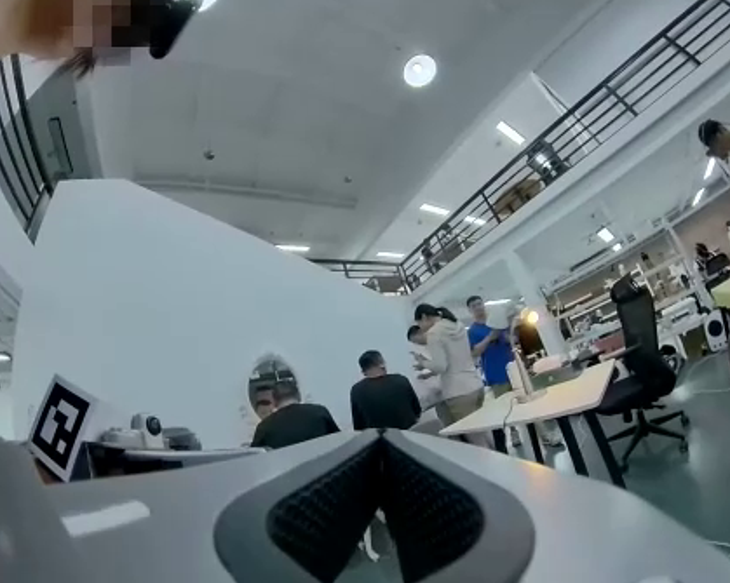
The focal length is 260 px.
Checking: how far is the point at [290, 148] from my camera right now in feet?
17.0 ft.
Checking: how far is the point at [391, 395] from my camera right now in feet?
5.5 ft.
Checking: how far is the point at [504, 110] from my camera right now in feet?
14.5 ft.
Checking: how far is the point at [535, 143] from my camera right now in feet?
10.8 ft.
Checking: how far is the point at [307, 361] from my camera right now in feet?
8.2 ft.
